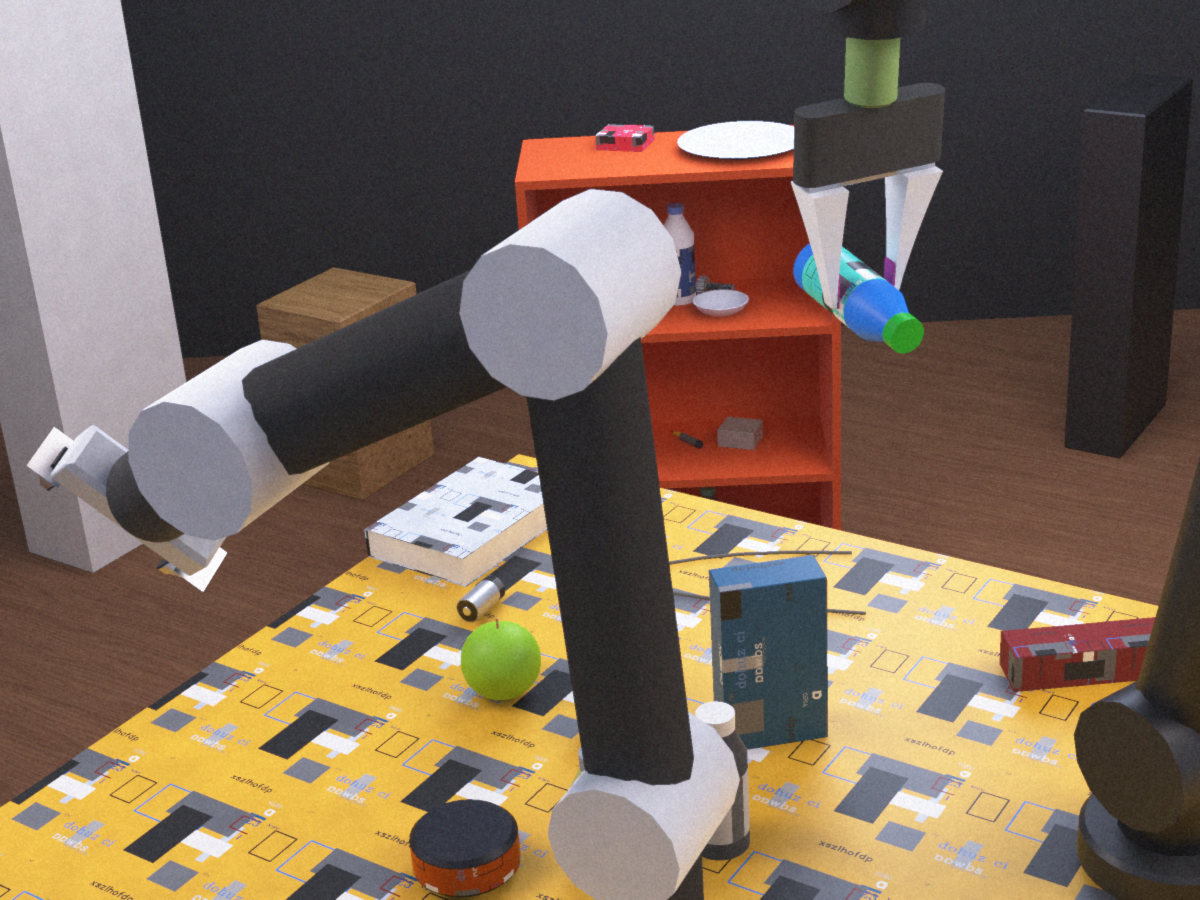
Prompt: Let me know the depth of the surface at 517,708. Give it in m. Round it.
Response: 1.6 meters.

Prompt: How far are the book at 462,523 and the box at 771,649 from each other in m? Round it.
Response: 0.5 meters.

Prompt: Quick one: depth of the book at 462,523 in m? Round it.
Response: 1.9 meters.

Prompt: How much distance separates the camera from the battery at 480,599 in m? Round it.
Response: 1.8 meters.

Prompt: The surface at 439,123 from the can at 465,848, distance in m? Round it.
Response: 3.3 meters.

